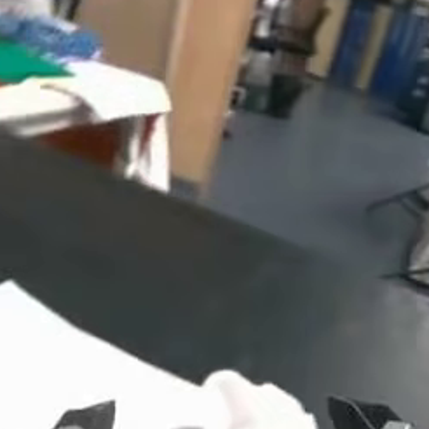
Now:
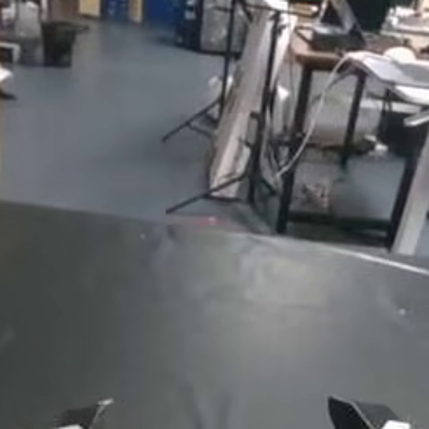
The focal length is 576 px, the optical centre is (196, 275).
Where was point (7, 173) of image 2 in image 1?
[217, 203]
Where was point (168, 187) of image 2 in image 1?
[363, 256]
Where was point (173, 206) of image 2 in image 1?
[364, 277]
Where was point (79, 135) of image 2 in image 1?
[284, 184]
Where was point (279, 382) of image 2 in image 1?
out of view
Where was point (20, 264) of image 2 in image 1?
[272, 301]
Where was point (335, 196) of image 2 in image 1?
out of view
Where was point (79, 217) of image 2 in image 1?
[333, 267]
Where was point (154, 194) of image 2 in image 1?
[347, 260]
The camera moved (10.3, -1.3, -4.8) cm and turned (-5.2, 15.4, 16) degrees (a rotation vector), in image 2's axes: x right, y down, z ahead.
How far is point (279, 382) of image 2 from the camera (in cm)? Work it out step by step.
In image 1: out of view, so can't triangulate
Estimated depth ≈ 46.3 cm
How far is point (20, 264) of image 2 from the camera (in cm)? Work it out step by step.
In image 1: (272, 301)
Lens distortion: small
Without the rotation = (272, 301) rotated by (5.2, -15.4, -16) degrees = (115, 249)
Shift in x = 115 - 20 = 95 px
Pixels from centre = 115 - 196 = -81 px
Depth = (focal length · move right - pixels from centre · move ahead) / shift = (576 · 10.3 - (-81) · (-4.8)) / 95 = (5932.8 - 388.8) / 95 = 5544 / 95 = 58.4 cm
